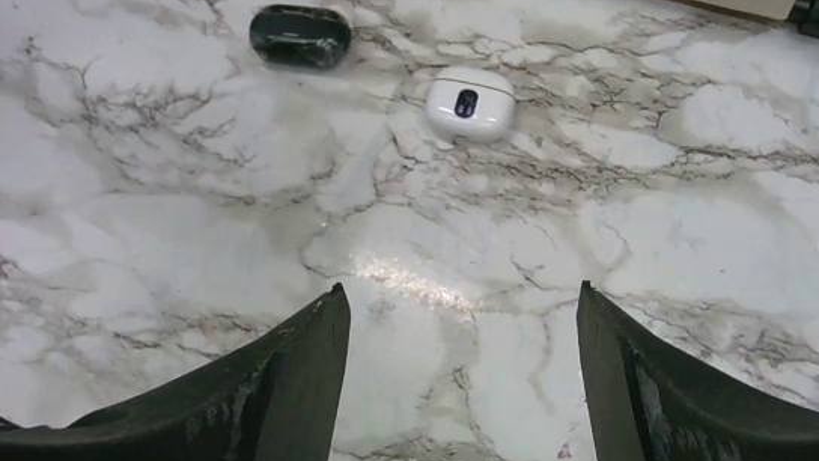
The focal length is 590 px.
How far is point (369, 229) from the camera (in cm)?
36.1
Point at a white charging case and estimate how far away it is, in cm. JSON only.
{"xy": [470, 103], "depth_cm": 35.5}
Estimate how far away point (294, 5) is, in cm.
41.1
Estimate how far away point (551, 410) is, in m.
0.33
